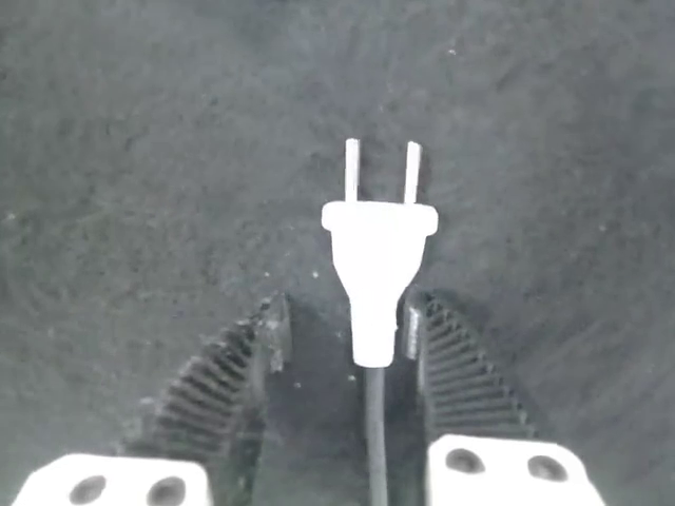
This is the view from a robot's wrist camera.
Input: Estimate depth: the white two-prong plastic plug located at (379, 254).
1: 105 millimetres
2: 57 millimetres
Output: 1: 105 millimetres
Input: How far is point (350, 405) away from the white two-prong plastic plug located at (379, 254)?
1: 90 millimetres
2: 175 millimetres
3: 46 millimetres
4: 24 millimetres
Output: 3: 46 millimetres
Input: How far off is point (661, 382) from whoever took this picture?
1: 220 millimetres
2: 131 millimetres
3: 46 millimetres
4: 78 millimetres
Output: 2: 131 millimetres
